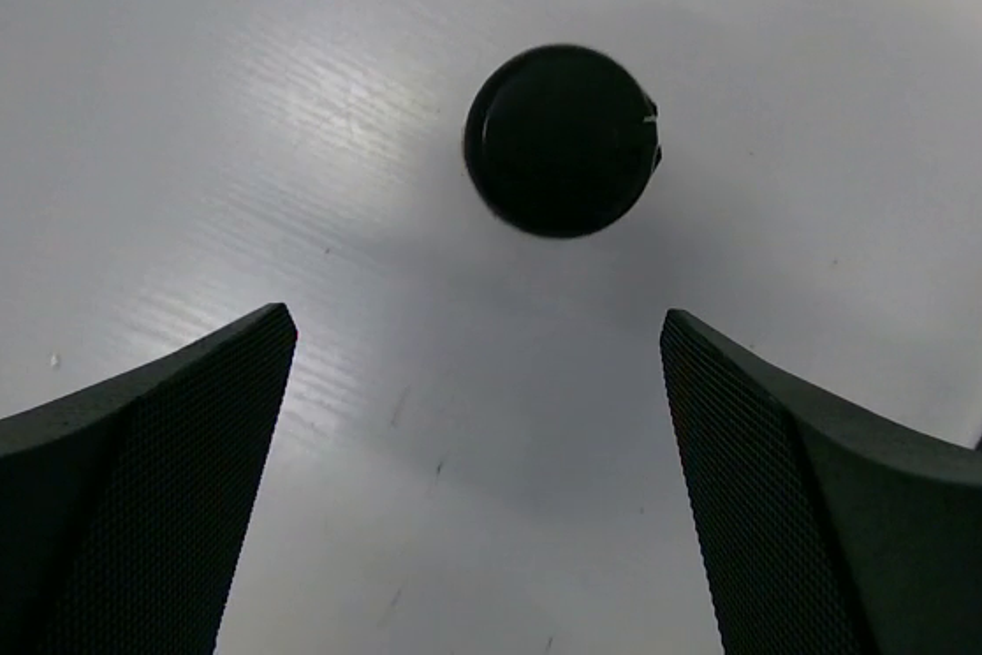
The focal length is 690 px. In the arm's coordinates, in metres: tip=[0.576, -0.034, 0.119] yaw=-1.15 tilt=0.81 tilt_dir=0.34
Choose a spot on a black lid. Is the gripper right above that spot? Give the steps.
Black lid: pixel (560, 134)
Where the gripper would land: (464, 267)
Offset right in the image ≈ 0.017 m
Offset up in the image ≈ 0.038 m
Image right, in the arm's axes = (cos(yaw), sin(yaw)) = (cos(-1.15), sin(-1.15)) = (0.408, -0.913)
Image up, in the arm's axes = (-sin(yaw), cos(yaw)) = (0.913, 0.408)
Move = offset right × image right + offset up × image up = 0.017 × (0.408, -0.913) + 0.038 × (0.913, 0.408) = (0.042, 0.000) m
New position = tip + move = (0.576, -0.034) + (0.042, 0.000) = (0.618, -0.034) m
Length of the move = √(0.042² + 0.000²) = 0.042 m
Lined up (within 0.02 m)? 0.042 ≥ 0.02, so no
